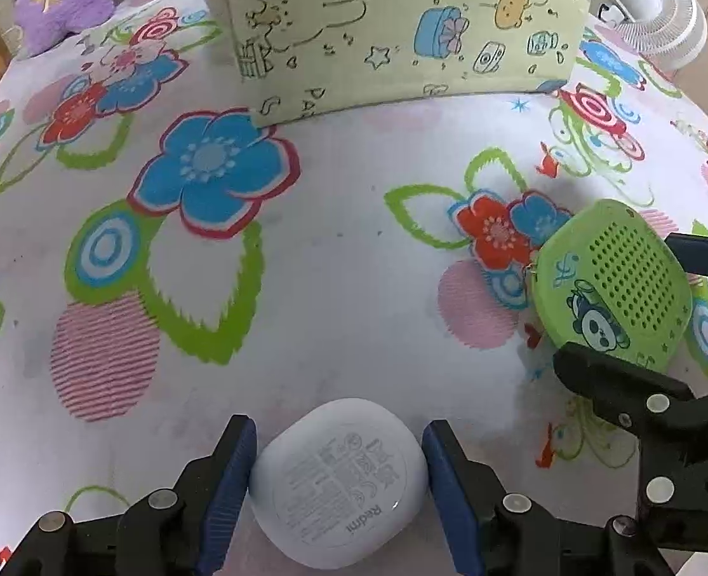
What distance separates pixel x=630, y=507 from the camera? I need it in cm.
11.3

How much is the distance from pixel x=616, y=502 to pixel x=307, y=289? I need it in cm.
15.6

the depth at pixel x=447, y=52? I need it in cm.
17.5

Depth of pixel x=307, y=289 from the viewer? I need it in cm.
15.1

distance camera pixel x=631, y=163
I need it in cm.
20.1

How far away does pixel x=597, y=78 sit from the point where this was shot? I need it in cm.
25.0

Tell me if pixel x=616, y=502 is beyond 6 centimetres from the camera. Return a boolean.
True

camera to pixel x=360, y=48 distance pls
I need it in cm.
16.2

